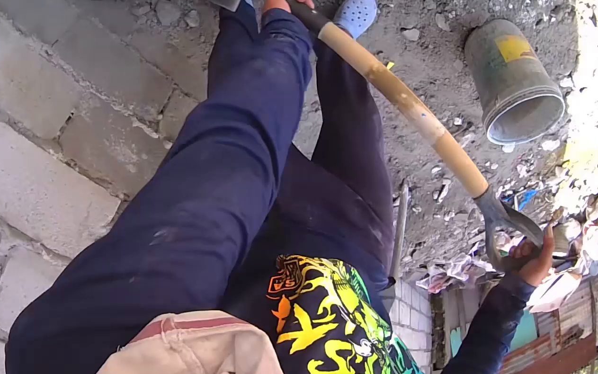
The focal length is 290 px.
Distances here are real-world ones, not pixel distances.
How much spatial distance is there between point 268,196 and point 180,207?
97 mm

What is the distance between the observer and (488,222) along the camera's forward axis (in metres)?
0.403

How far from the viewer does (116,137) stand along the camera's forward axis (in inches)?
25.20

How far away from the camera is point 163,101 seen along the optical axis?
79.5 centimetres

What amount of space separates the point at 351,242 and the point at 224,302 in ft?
1.062

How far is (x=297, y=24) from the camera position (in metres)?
0.404

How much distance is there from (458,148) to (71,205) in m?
0.754

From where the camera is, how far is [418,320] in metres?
2.693

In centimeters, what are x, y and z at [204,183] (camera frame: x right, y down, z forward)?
(-6.9, -0.2, 20.6)

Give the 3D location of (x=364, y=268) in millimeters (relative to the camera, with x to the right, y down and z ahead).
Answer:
(115, 137, 477)

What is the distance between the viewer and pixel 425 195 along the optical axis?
5.476ft

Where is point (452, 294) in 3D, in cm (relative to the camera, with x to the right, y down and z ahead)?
(209.1, 141.6, 330.8)

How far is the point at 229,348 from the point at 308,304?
90mm

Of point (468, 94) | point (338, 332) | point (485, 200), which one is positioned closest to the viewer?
point (338, 332)

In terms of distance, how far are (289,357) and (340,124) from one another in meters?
0.515

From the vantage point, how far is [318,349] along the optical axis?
0.573ft

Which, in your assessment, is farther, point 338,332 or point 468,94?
point 468,94

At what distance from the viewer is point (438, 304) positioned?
137.20 inches

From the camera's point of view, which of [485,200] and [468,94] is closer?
[485,200]

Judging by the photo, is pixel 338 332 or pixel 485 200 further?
pixel 485 200

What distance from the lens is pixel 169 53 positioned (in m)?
0.895

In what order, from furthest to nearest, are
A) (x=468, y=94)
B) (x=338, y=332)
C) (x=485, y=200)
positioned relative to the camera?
(x=468, y=94), (x=485, y=200), (x=338, y=332)

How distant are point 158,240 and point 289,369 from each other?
11.6cm
